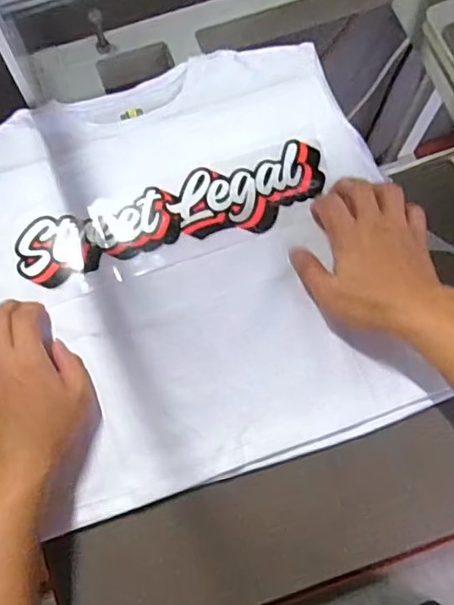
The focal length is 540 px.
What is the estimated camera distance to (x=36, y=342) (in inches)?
17.46

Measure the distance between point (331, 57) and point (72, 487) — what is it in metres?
0.98

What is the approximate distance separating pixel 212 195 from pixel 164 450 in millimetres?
251

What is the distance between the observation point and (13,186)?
0.55 meters

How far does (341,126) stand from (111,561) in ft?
1.54

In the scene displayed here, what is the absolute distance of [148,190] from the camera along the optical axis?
0.54 metres

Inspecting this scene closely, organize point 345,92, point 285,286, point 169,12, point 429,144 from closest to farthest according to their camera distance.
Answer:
point 285,286
point 169,12
point 345,92
point 429,144

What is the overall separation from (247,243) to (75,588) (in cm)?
34.1

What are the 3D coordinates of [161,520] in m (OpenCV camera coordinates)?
(-0.057, 0.191, 0.456)

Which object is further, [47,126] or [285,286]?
[47,126]

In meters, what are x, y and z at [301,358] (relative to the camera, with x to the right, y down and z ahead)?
(0.067, 0.051, 0.489)

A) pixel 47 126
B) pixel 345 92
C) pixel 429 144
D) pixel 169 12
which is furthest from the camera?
pixel 429 144

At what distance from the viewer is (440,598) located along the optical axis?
1.478ft

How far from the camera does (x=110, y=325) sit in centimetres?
49.9

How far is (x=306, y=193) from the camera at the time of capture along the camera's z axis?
543 millimetres

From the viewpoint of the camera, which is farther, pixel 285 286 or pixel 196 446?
pixel 285 286

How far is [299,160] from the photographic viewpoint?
1.814ft

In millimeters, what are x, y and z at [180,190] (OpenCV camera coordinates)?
(-47, -110, 544)

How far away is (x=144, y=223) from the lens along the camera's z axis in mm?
530

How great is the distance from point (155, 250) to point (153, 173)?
0.09m

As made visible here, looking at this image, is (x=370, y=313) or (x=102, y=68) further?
(x=102, y=68)

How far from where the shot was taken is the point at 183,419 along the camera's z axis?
1.545 ft

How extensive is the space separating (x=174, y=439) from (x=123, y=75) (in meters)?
0.54
